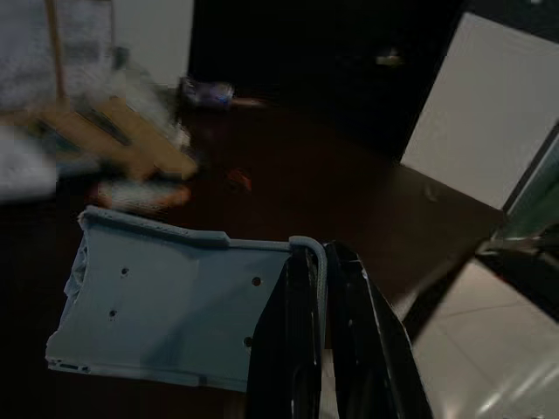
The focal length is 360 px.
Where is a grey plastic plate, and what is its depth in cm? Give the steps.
Pixel: (166, 301)
Edge pixels: (179, 383), (201, 232)
Size in pixels = sqrt((201 - 179)**2 + (383 - 232)**2) = 153 px
Physical size ~ 4.8 cm
Distance = focal length * physical size / size in pixels = 360 * 4.8 / 153 = 11.3 cm
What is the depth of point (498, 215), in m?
0.747
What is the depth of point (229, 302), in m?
0.114
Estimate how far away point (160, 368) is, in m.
0.108
